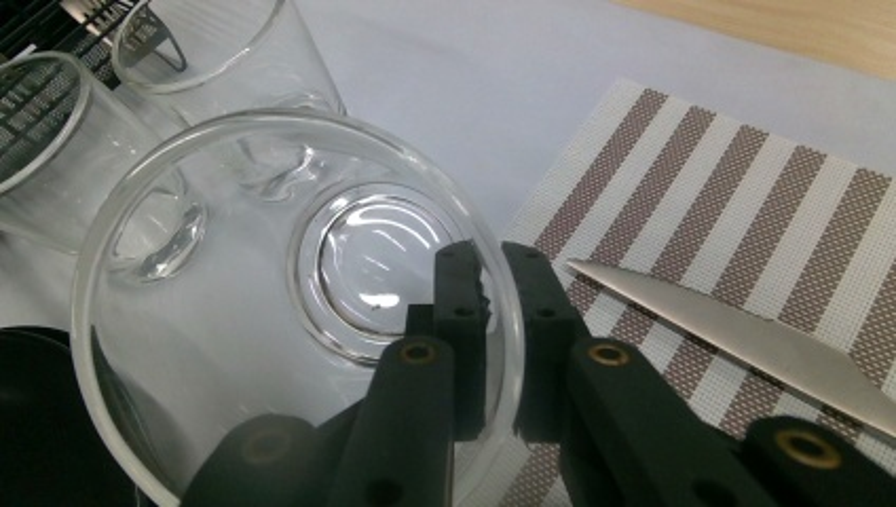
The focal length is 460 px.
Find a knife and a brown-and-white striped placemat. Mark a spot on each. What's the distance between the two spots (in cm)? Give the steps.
Knife: at (759, 341), depth ~ 16.1 cm
Brown-and-white striped placemat: at (683, 197), depth ~ 19.3 cm
Offset across the image ~ 5.6 cm
Depth offset = 19.3 - 16.1 = 3.2 cm
Distance = sqrt(offset across the image**2 + depth offset**2) = sqrt(5.6**2 + 3.2**2) = 6.4 cm
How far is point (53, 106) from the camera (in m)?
0.234
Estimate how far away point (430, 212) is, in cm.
16.1
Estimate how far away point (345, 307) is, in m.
0.162
